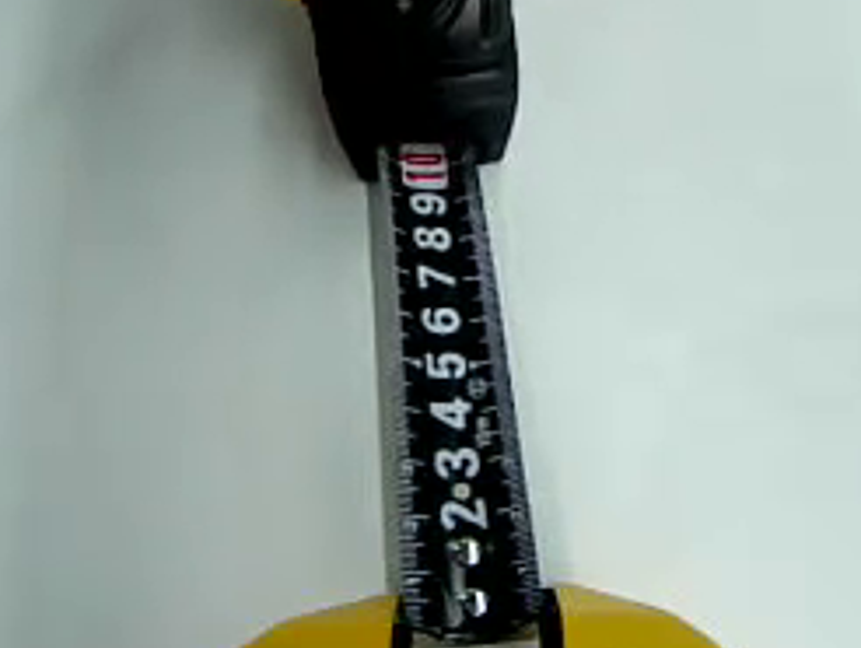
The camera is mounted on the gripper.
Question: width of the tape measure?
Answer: I'd say 0.9 in.

